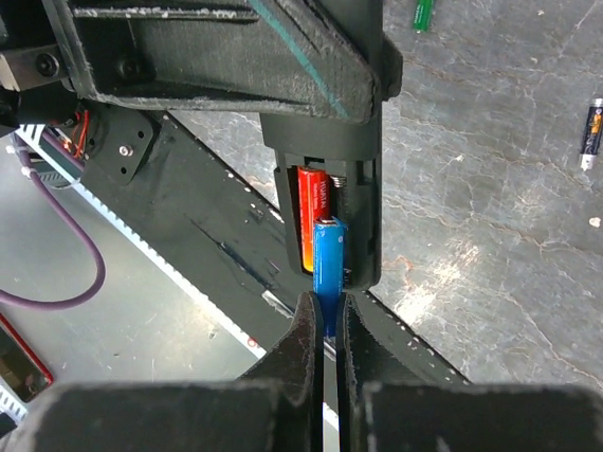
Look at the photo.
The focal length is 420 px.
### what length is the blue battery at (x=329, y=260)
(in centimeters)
3.8 centimeters

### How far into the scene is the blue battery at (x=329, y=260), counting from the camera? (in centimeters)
13.2 centimeters

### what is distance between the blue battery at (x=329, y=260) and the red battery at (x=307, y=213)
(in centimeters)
2.0 centimeters

